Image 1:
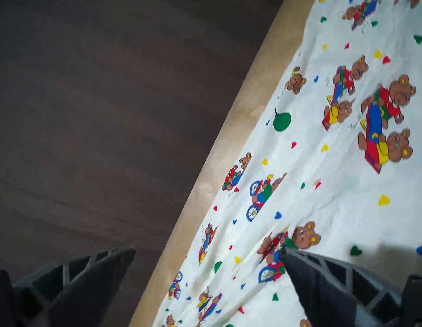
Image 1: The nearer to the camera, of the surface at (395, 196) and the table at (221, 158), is the surface at (395, 196).
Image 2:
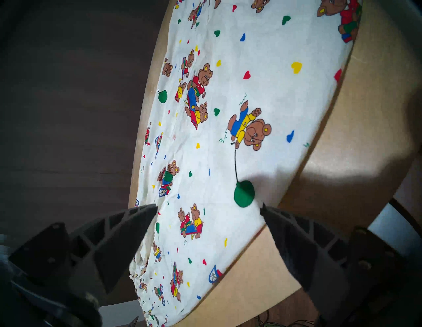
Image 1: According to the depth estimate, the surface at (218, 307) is 26.0 centimetres from the camera.
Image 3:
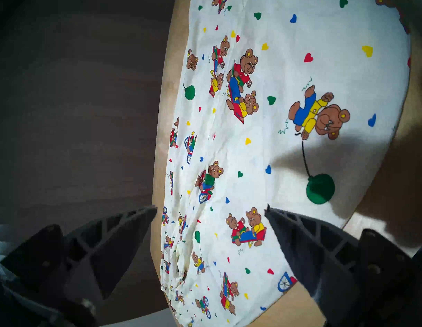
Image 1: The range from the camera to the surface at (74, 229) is 110.8 centimetres.
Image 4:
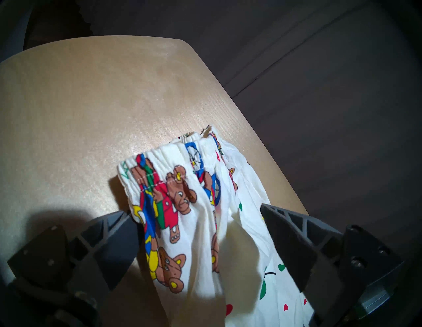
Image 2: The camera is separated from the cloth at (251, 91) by 14.9 centimetres.
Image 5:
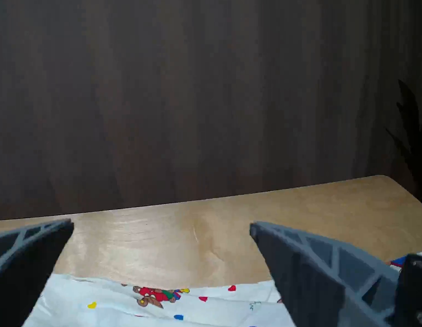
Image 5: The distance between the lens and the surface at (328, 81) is 92.2 centimetres.
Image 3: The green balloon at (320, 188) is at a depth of 13.6 centimetres.
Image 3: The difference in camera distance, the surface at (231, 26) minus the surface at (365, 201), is 9.8 centimetres.
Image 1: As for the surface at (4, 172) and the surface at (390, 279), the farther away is the surface at (4, 172).
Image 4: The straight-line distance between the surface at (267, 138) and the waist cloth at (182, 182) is 82.8 centimetres.
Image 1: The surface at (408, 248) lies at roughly 12.7 centimetres from the camera.
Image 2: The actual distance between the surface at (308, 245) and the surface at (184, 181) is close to 20.1 centimetres.
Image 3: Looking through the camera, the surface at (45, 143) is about 79.3 centimetres away.
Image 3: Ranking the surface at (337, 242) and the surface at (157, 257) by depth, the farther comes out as the surface at (157, 257).
